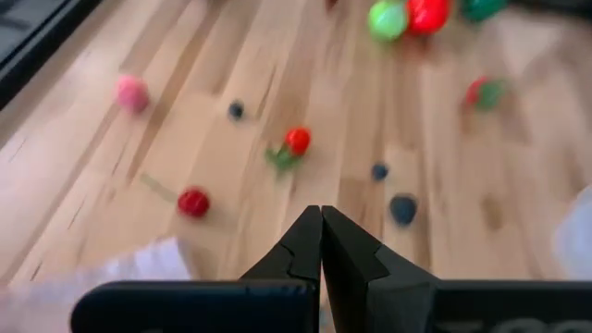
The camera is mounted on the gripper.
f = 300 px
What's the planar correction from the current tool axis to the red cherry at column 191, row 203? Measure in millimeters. 96 mm to the left, then 51 mm down
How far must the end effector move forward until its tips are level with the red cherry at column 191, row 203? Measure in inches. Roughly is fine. 5 in
